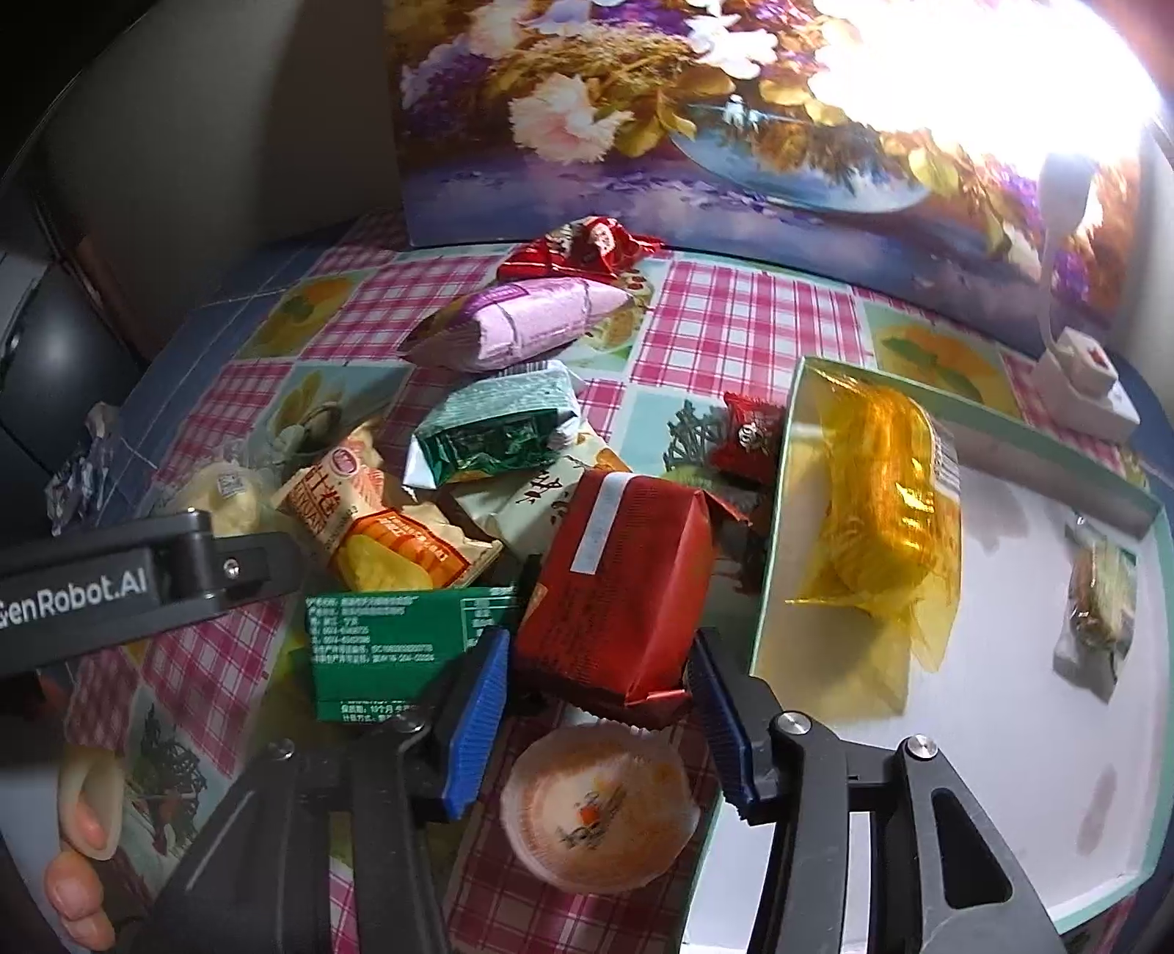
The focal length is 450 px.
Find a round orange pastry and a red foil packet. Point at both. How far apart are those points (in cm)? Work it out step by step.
Round orange pastry: at (599, 804), depth ≈ 9.5 cm
Red foil packet: at (621, 580), depth ≈ 11.0 cm
Offset in the image plane ≈ 5.5 cm
Depth offset = 11.0 − 9.5 = 1.5 cm
Straight-line distance = √(offset in the image plane² + depth offset²) = √(5.5² + 1.5²) = 5.7 cm
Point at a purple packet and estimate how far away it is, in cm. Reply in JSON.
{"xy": [529, 323], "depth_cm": 17.6}
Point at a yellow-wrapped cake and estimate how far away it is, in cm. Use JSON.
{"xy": [881, 514], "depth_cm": 11.8}
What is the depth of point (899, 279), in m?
0.22
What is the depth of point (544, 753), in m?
0.10
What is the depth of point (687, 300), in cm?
23.7
